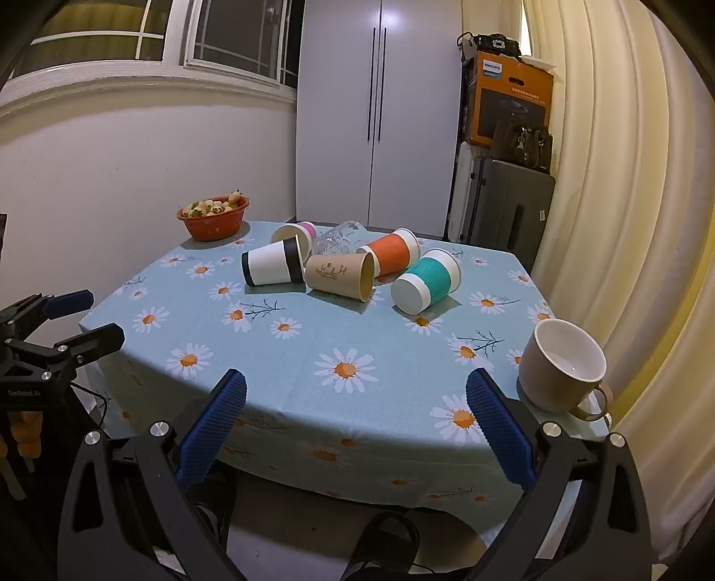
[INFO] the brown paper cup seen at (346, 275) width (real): 2.2 inches
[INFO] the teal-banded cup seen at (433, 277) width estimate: 2.4 inches
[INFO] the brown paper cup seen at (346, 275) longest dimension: 4.0 inches
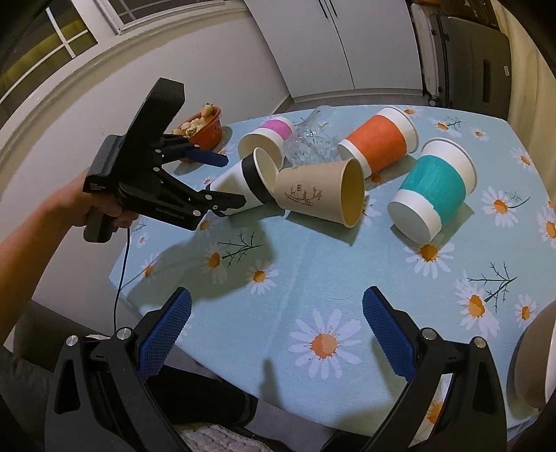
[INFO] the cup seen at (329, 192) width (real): 2.2 inches
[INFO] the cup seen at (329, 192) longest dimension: 3.9 inches
